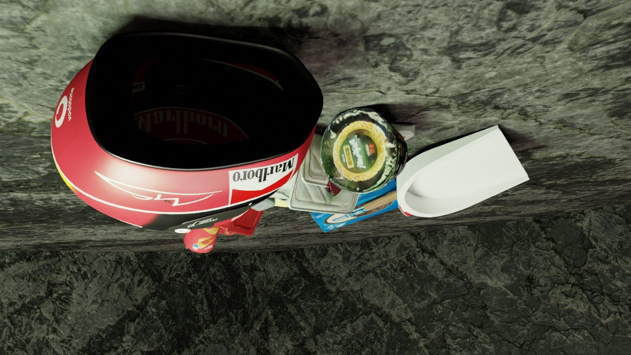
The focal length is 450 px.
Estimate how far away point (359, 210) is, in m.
1.213
